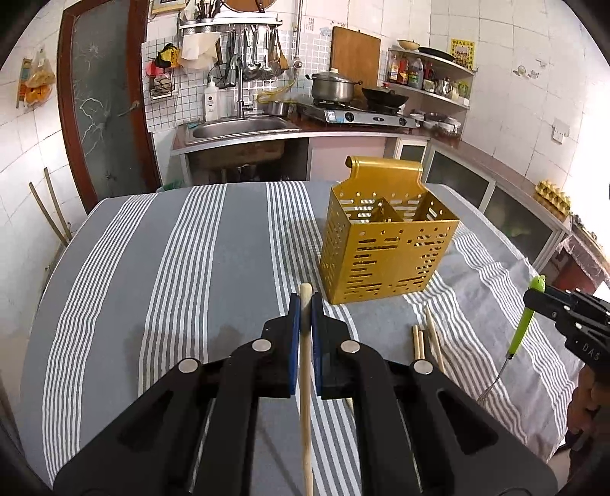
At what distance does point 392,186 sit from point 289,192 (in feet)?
0.871

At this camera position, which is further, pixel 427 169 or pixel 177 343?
pixel 427 169

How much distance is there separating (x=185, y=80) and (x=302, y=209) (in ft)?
4.110

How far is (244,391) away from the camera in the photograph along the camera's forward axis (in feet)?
0.187

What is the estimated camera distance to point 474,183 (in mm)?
1139

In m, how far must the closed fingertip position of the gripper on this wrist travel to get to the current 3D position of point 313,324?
0.036

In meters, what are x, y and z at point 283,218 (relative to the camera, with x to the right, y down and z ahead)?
(-0.040, -0.045, 0.432)

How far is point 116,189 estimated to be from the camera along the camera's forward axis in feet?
3.872

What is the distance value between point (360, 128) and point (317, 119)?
0.790 feet

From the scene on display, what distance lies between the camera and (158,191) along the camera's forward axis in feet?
4.060

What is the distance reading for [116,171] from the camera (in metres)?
1.113

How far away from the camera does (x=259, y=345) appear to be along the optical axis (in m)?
0.079

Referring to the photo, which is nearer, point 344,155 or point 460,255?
point 460,255

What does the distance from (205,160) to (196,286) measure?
0.829 metres

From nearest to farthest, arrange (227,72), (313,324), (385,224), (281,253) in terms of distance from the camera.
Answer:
(313,324) → (385,224) → (281,253) → (227,72)

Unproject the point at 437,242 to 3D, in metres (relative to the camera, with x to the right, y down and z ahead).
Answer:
(0.167, -0.001, 0.261)

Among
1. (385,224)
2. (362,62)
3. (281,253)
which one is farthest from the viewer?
(362,62)

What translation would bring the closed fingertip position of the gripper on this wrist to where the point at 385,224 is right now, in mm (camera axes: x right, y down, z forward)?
(81, -53, 96)

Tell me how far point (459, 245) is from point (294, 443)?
0.450m

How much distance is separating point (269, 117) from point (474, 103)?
1654mm

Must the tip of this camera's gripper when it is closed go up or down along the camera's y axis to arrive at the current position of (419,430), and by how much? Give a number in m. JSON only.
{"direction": "down", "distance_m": 0.017}

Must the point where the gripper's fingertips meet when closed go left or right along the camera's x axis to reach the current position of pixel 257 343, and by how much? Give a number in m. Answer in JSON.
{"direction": "left", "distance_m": 0.017}

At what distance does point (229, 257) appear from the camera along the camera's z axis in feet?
1.135

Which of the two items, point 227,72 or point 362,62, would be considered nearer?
point 227,72

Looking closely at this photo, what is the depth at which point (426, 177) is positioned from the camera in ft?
4.810

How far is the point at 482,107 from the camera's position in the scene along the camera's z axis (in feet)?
4.082

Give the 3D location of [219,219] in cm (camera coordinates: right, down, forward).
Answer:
(-15.8, -4.3, 41.4)
